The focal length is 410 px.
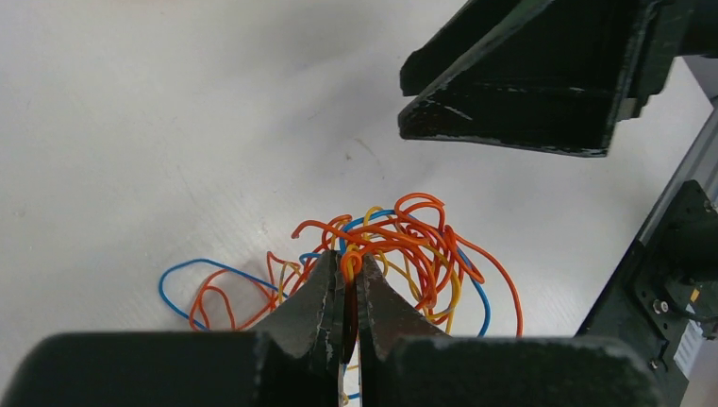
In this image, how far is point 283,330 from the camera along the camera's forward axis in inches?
3.00

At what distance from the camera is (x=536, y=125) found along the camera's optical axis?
6.37 inches

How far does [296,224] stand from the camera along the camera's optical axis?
25.4 cm

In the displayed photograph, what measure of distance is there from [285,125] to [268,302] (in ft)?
0.366

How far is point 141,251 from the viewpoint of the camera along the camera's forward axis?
213 mm

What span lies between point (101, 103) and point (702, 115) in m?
0.650

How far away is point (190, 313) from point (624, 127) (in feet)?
1.491

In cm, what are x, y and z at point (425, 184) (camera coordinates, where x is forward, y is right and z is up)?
(30.4, 4.9, 1.4)

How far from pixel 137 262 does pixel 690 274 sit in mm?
495

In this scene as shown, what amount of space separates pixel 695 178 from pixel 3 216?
0.641 m

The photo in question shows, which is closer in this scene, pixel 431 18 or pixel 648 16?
pixel 648 16

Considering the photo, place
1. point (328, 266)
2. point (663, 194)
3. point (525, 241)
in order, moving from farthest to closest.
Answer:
point (663, 194) → point (525, 241) → point (328, 266)

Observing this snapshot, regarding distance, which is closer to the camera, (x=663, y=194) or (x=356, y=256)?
(x=356, y=256)

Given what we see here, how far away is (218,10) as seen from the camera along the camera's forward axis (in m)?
0.261

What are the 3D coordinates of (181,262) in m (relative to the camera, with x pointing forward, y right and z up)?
(0.221, -0.096, -0.032)

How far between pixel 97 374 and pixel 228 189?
0.218 meters

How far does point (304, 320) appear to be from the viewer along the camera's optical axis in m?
0.082

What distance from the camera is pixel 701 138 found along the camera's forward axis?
0.511m

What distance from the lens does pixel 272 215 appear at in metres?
0.248

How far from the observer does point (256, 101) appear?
0.259m

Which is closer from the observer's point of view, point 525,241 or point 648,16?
point 648,16

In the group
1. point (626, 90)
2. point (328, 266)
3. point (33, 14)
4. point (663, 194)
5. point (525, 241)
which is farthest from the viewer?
point (663, 194)

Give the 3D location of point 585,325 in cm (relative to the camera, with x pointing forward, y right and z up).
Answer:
(35.0, 19.6, -10.5)
